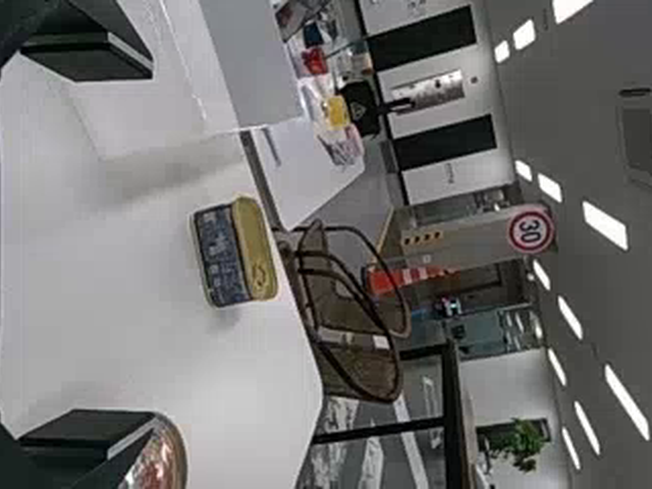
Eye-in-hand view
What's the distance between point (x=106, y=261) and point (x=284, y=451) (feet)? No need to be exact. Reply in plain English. About 1 ft.
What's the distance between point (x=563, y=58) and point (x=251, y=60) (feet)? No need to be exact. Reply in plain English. About 17 ft.
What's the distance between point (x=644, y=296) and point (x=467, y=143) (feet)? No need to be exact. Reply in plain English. About 17 ft.
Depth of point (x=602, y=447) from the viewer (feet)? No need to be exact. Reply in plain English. Depth: 20 ft.
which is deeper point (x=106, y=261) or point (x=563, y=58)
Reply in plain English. Point (x=563, y=58) is deeper.
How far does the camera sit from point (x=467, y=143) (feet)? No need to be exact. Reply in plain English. It's about 28 ft away.
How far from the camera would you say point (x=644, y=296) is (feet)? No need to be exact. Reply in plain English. 13 ft.
